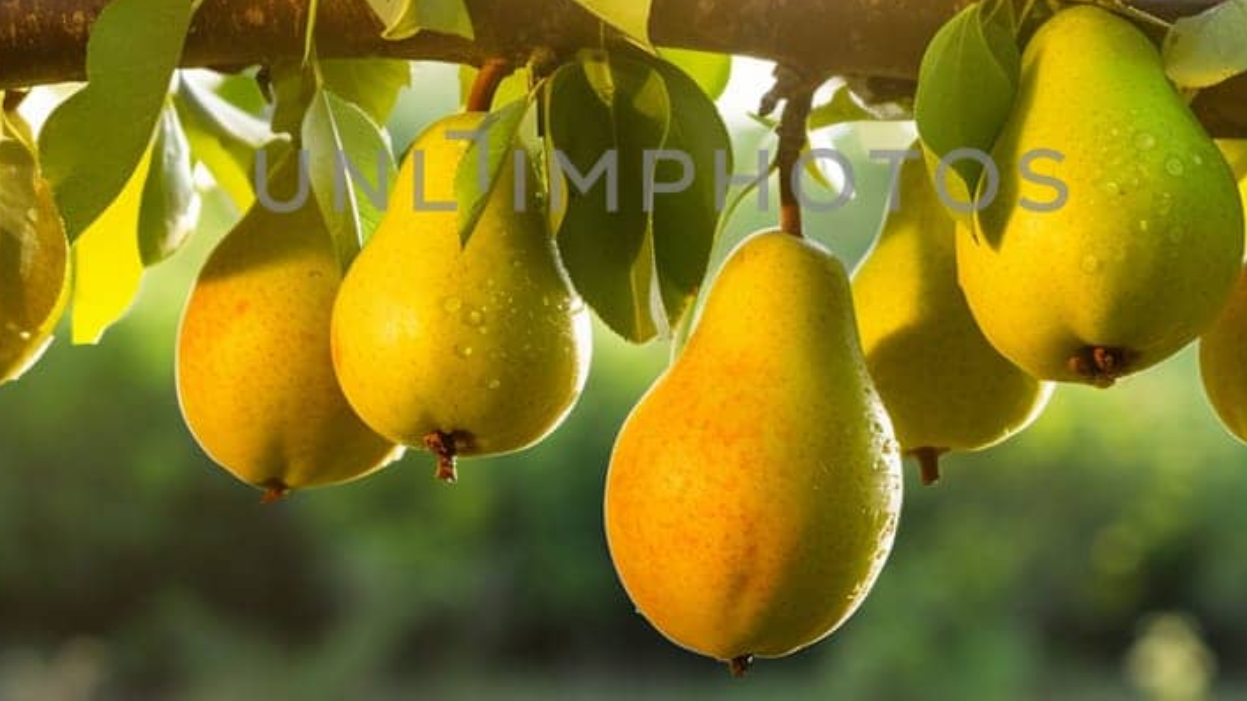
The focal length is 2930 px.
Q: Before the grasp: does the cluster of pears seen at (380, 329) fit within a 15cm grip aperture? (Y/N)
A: Y.
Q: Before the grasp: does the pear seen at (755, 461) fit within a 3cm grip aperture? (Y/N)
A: N.
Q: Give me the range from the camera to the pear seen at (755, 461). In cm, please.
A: 69.4
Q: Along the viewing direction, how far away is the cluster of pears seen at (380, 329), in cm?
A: 69.7
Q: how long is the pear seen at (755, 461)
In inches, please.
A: 4.0
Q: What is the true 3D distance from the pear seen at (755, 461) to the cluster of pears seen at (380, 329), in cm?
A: 9.5
